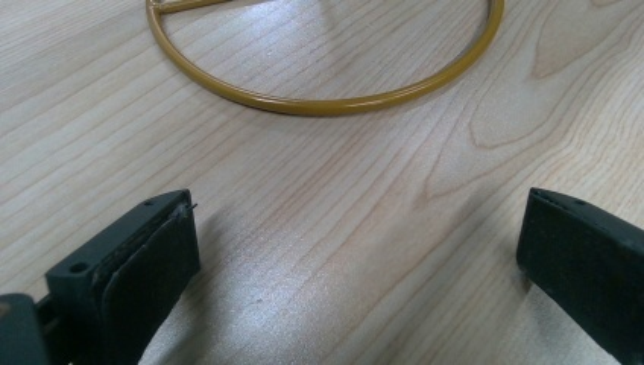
### What's the distance to point (x=442, y=122) from the camera position? Round it.
Roughly 11 cm from the viewpoint.

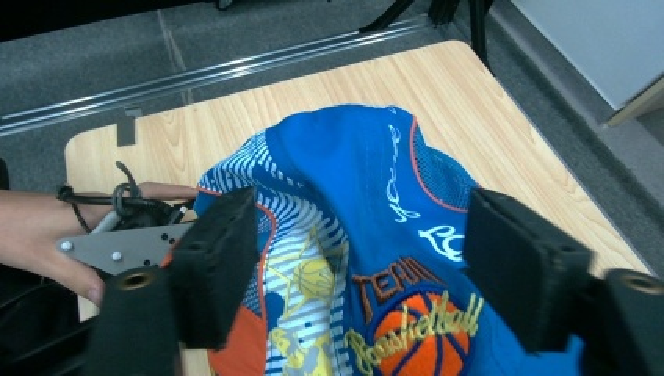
### What's the distance to point (x=514, y=49) from the camera position? Round it.
Roughly 147 cm from the viewpoint.

